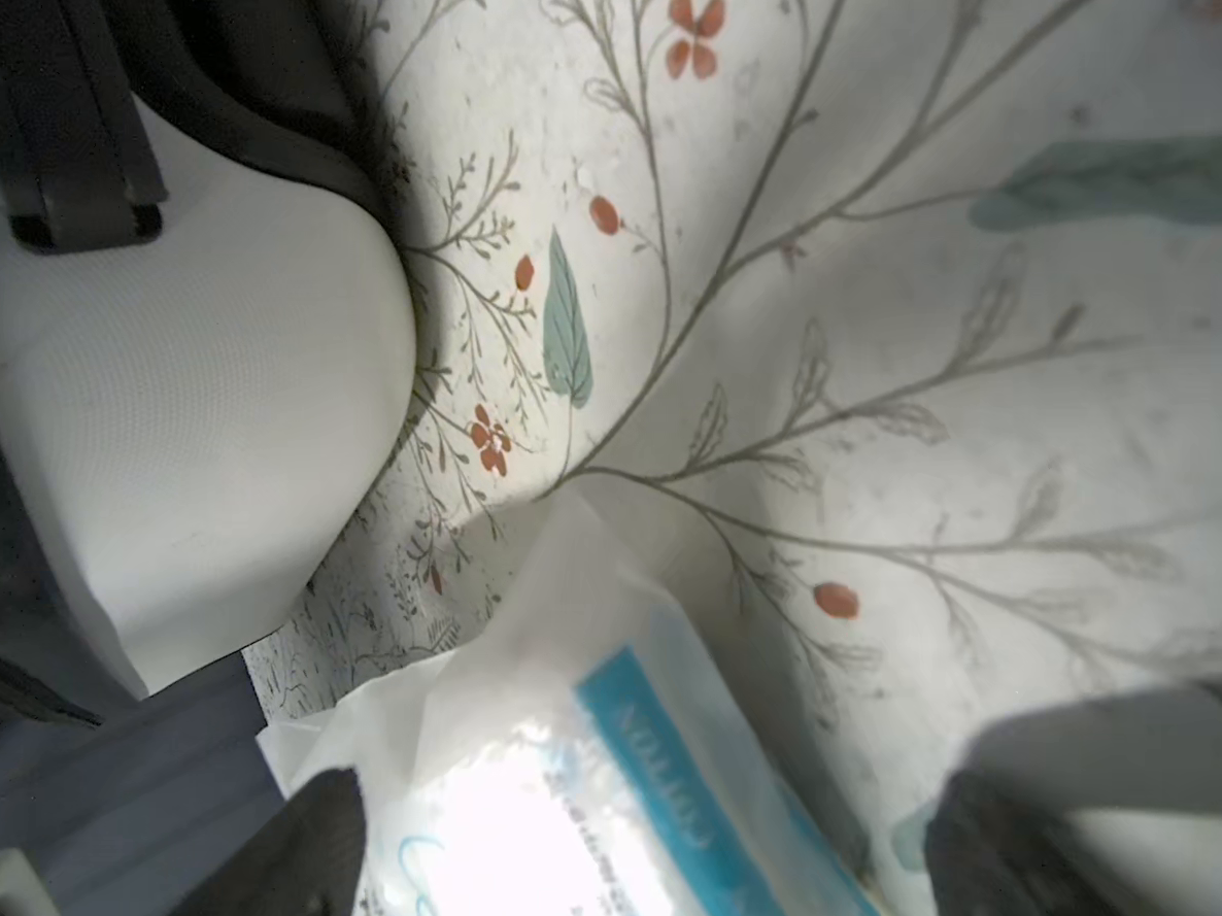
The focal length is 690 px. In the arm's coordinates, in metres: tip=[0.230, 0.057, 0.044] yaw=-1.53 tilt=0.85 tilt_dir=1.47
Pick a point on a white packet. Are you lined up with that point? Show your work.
White packet: pixel (611, 891)
Spot straight below the gripper: (672, 786)
Offset right in the picture ~ -0.005 m
Offset up in the picture ~ -0.017 m
Picture right, in the arm's axes = (cos(yaw), sin(yaw)) = (cos(-1.53), sin(-1.53)) = (0.041, -0.999)
Picture up, in the arm's axes = (-sin(yaw), cos(yaw)) = (0.999, 0.041)
Move = offset right * picture right + offset up * picture up = -0.005 * (0.041, -0.999) + (-0.017) * (0.999, 0.041) = (-0.017, 0.004) m
New position = tip + move = (0.230, 0.057) + (-0.017, 0.004) = (0.213, 0.061) m
Distance to move = sqrt((-0.017)**2 + 0.004**2) = 0.017 m
Lined up (within 0.02 m)? 0.017 < 0.02, so yes
